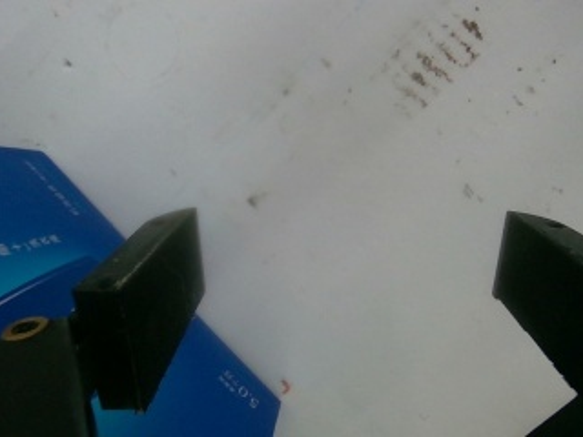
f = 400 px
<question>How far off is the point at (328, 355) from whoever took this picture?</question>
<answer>280 millimetres</answer>
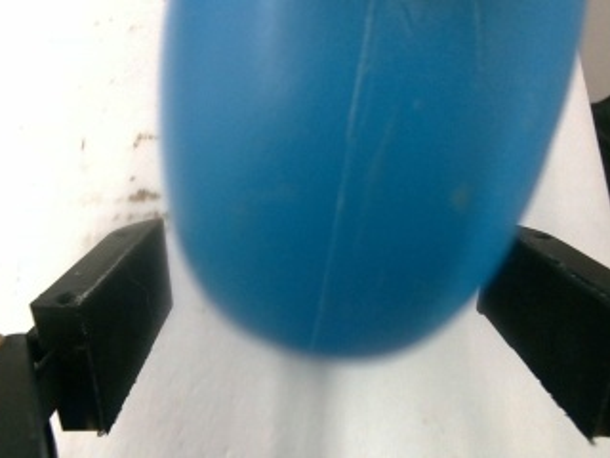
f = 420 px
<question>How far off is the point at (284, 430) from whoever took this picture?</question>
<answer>185 millimetres</answer>
